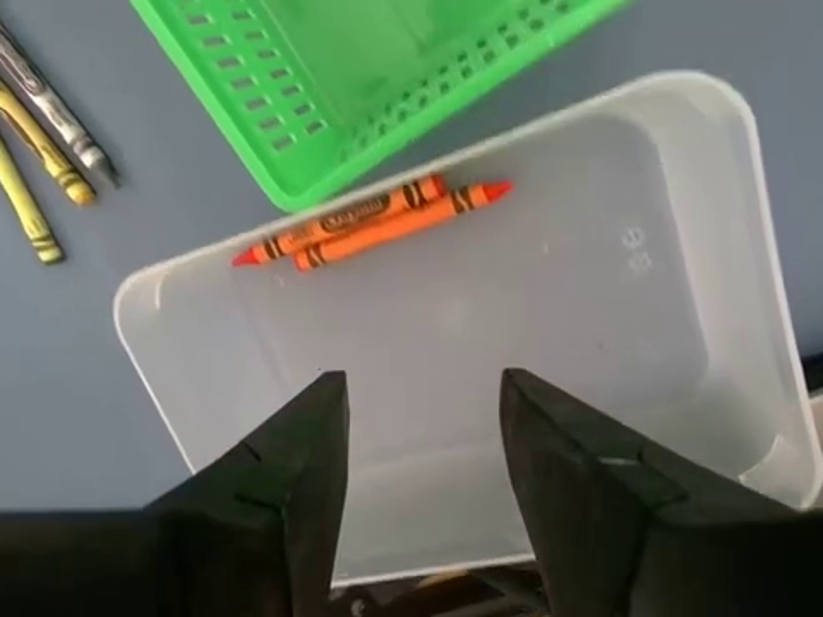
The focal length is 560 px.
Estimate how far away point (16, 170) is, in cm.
23.5
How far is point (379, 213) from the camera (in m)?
0.20
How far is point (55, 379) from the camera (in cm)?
28.2
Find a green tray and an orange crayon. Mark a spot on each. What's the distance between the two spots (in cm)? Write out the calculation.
Green tray: pixel (328, 77), depth: about 19.6 cm
Orange crayon: pixel (472, 197), depth: about 19.7 cm
Offset across the image: about 6.6 cm
Depth offset = 19.7 - 19.6 = 0.1 cm
Total distance = sqrt(offset across the image^2 + depth offset^2) = sqrt(6.6^2 + 0.1^2) = 6.6 cm
